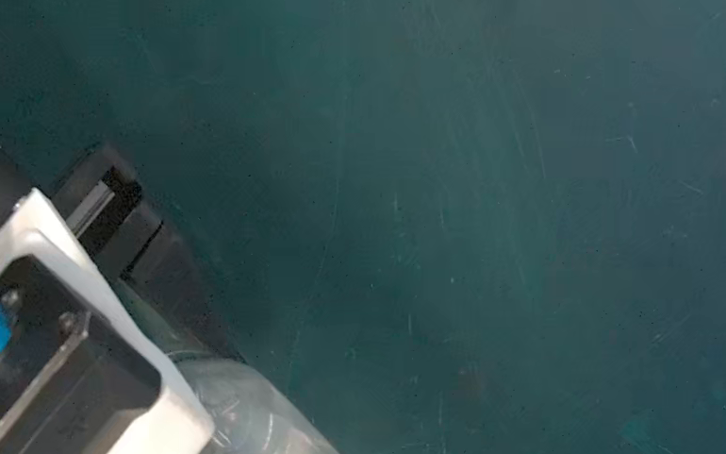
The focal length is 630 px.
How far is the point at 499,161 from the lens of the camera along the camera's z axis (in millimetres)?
326

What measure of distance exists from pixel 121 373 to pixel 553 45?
0.284m

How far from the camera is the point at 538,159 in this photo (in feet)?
1.091

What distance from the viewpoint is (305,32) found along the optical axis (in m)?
0.300

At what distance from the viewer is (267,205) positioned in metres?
0.286

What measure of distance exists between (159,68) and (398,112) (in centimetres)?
11.0

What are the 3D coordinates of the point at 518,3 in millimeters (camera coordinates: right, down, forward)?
(66, -94, 336)

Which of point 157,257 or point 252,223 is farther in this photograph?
point 252,223

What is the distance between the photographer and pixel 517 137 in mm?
330

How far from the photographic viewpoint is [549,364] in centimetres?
32.5

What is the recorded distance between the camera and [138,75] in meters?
0.272

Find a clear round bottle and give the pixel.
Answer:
[268, 415]

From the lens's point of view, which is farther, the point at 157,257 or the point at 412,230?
the point at 412,230

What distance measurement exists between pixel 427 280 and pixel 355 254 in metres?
0.036

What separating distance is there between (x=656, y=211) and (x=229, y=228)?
0.679 feet

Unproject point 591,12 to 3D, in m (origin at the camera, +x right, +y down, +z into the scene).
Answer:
(0.101, -0.090, 0.349)

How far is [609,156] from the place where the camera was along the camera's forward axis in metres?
0.345

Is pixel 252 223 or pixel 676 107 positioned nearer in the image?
pixel 252 223
